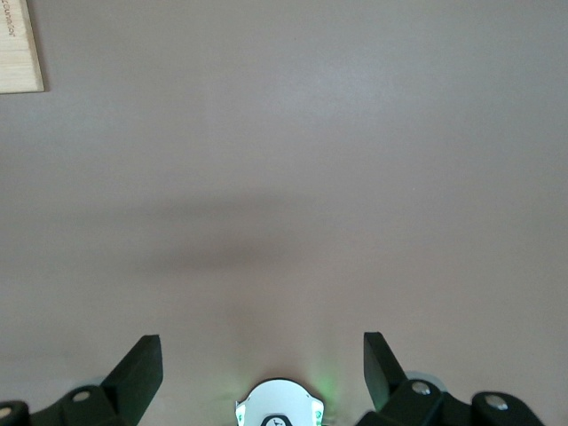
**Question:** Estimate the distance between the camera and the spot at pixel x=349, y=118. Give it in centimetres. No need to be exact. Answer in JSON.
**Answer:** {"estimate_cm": 60}

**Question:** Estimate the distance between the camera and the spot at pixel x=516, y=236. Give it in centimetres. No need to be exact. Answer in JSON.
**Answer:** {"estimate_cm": 65}

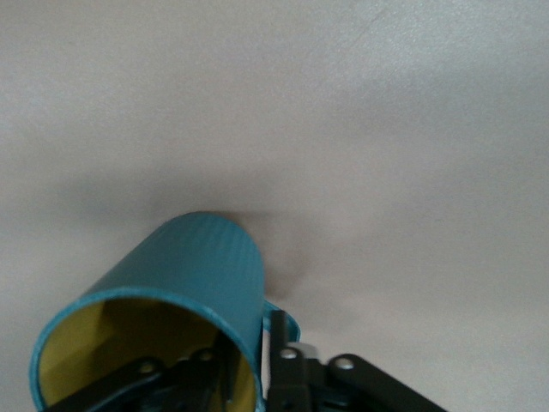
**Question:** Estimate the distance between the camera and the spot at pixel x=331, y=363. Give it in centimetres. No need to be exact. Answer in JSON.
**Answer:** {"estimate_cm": 11}

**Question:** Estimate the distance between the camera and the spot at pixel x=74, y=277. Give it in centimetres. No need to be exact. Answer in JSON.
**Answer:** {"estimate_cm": 21}

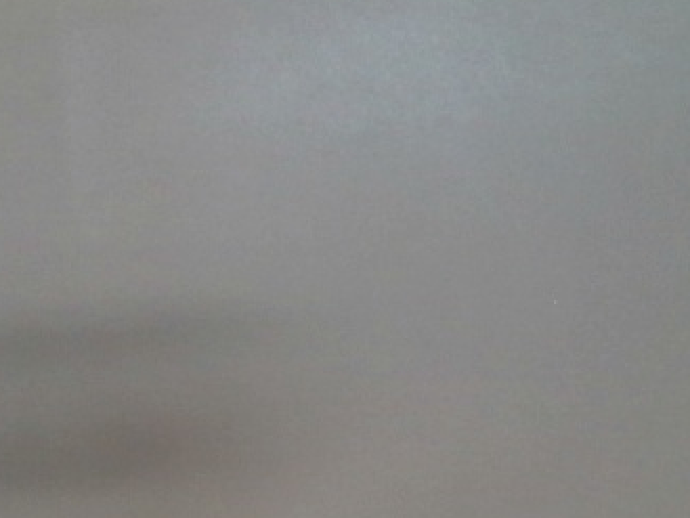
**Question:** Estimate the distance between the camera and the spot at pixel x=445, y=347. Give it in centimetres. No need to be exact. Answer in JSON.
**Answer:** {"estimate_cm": 65}

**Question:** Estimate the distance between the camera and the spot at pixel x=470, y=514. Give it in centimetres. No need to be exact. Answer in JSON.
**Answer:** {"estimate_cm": 67}

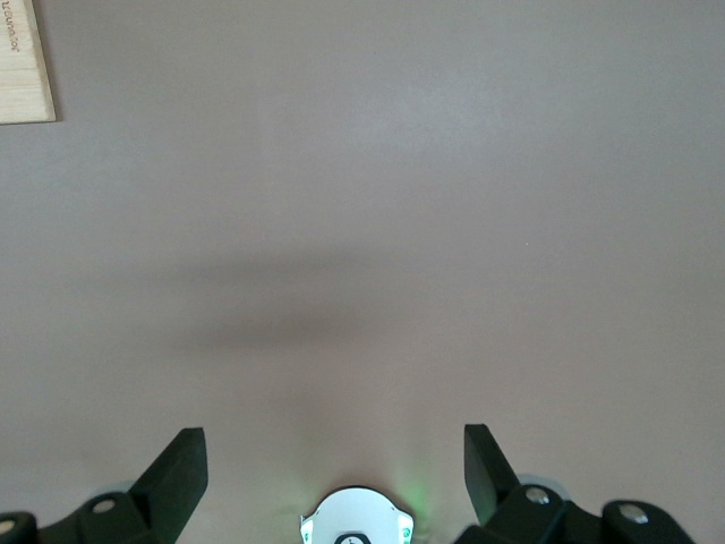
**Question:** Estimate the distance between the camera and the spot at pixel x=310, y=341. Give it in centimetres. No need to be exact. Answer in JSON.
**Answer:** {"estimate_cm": 67}

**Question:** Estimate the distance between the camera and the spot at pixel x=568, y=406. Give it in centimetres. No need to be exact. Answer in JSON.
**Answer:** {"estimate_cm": 69}

